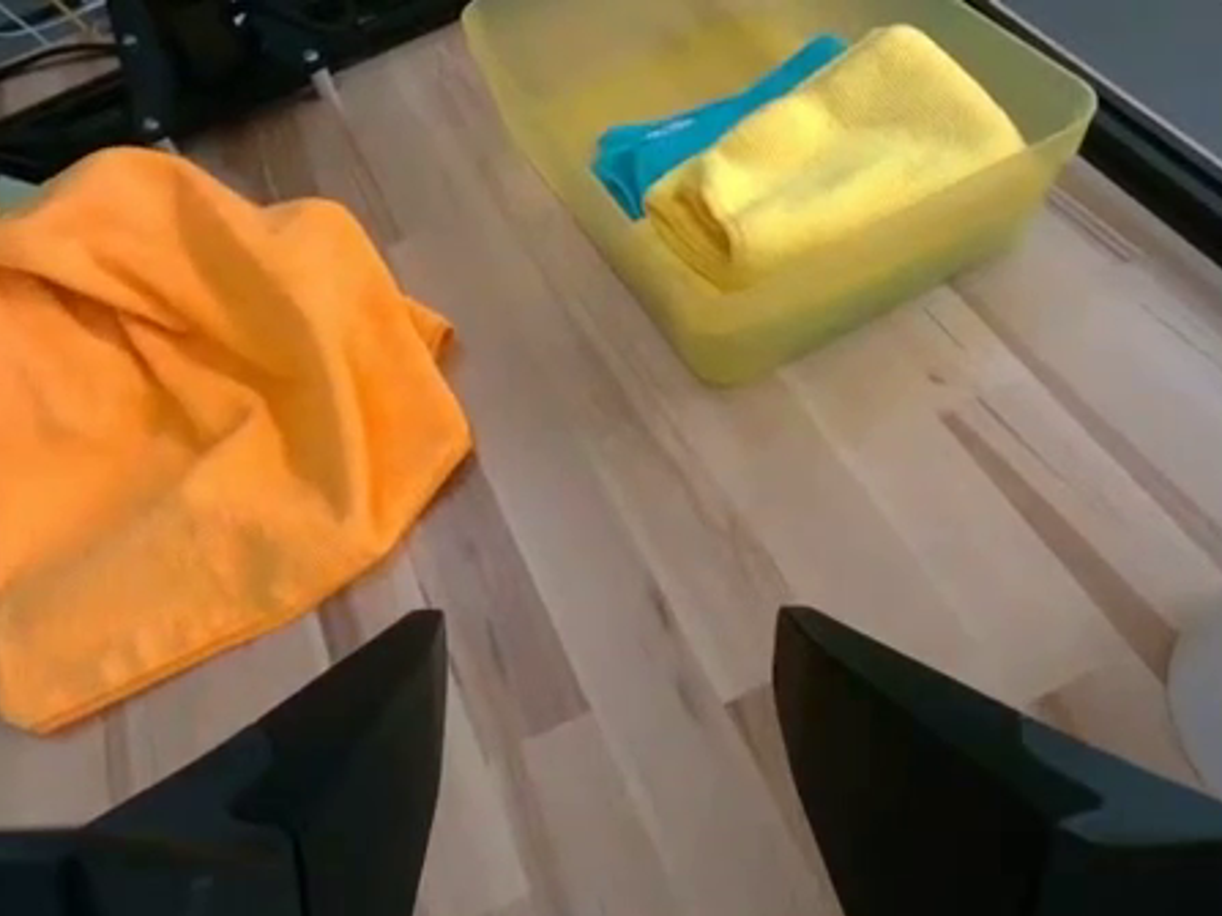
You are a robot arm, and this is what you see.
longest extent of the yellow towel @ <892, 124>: 14.2 cm.
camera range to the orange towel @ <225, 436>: 40.5 cm.
